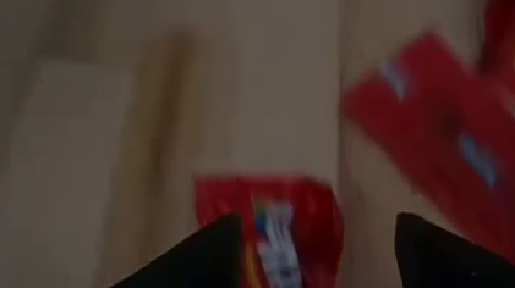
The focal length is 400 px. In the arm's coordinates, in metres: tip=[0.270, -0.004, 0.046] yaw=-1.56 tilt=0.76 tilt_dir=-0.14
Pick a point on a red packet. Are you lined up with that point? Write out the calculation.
Red packet: pixel (285, 277)
Going straight down, the gripper lands at: (303, 256)
Gap right in the image ≈ -0.006 m
Gap up in the image ≈ -0.008 m
Image right, in the arm's axes = (cos(yaw), sin(yaw)) = (cos(-1.56), sin(-1.56)) = (0.011, -1.000)
Image up, in the arm's axes = (-sin(yaw), cos(yaw)) = (1.000, 0.011)
Move = gap right · image right + gap up · image up = -0.006 · (0.011, -1.000) + (-0.008) · (1.000, 0.011) = (-0.008, 0.006) m
Goal = tip + move = (0.270, -0.004) + (-0.008, 0.006) = (0.262, 0.002) m
Distance to move = √((-0.008)² + 0.006²) = 0.010 m
Lined up (within 0.02 m)? 0.010 < 0.02, so yes
